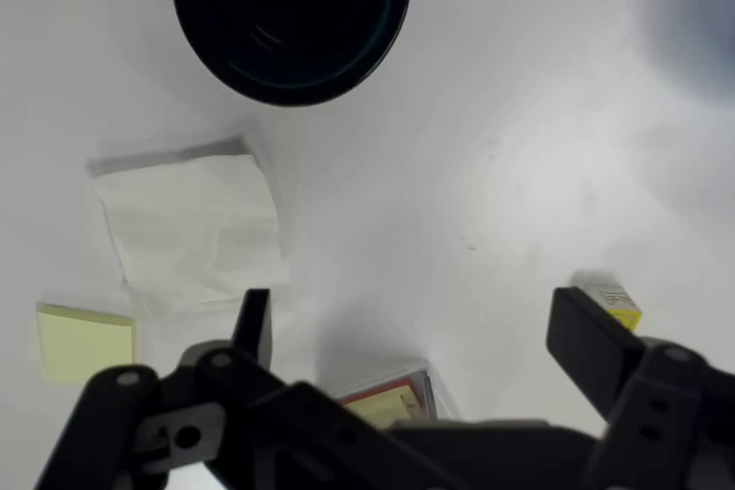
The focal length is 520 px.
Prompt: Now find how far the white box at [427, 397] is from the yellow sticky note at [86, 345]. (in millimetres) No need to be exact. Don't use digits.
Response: Two hundred ninety-six millimetres.

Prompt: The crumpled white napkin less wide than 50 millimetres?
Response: No.

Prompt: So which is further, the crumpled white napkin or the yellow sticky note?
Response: The yellow sticky note.

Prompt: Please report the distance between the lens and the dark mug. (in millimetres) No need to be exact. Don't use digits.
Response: Two hundred forty-six millimetres.

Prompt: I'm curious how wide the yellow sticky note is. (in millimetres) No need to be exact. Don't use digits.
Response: Eighty-two millimetres.

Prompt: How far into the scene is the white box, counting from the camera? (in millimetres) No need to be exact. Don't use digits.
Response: Four hundred thirty millimetres.

